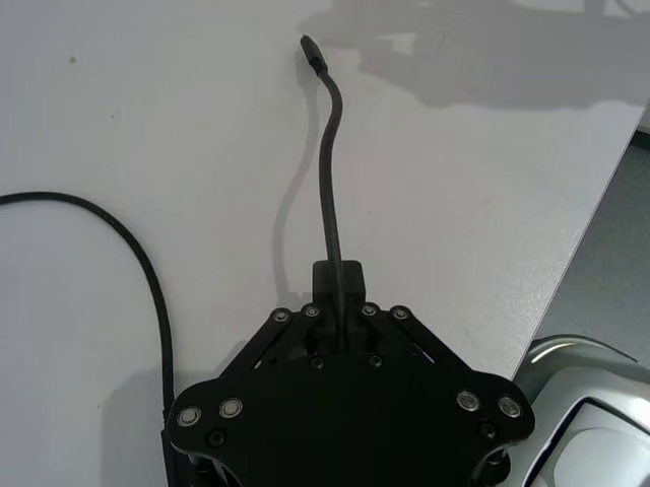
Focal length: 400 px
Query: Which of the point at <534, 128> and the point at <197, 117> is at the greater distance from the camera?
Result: The point at <197, 117>
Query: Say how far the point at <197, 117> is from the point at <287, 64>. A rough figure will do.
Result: 6 cm
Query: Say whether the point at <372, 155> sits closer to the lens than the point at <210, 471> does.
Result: No
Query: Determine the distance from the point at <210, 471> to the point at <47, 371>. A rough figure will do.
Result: 16 cm
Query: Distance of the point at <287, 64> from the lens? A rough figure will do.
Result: 25 cm
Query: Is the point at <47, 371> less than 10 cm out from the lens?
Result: No
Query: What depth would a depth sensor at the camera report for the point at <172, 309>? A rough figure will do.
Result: 20 cm
